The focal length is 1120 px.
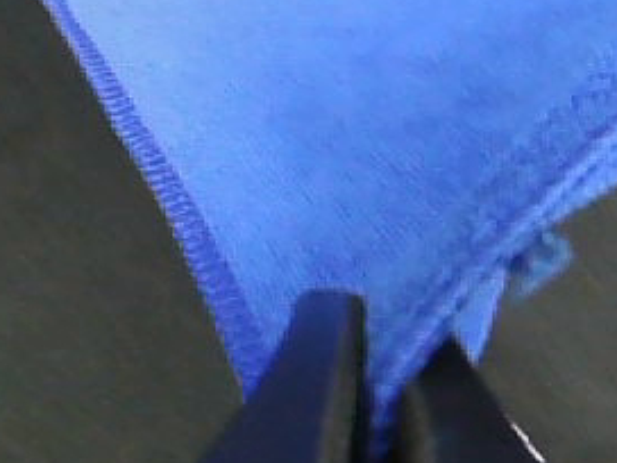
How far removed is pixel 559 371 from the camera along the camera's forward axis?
0.431m

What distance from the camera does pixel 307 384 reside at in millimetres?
97

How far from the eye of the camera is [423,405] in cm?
9.4

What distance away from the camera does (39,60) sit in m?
0.447

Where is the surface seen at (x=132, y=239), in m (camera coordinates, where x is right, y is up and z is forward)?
(-0.068, -0.003, 0.443)

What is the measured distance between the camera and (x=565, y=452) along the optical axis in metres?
0.430

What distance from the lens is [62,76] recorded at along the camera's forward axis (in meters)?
0.446

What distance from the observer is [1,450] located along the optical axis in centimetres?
44.3

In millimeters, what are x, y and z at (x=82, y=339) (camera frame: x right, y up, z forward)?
(-86, -40, 443)

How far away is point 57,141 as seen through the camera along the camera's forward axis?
1.462 ft

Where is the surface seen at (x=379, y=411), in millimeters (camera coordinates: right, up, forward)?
(6, -16, 102)

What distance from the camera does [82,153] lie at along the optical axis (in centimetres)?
44.5
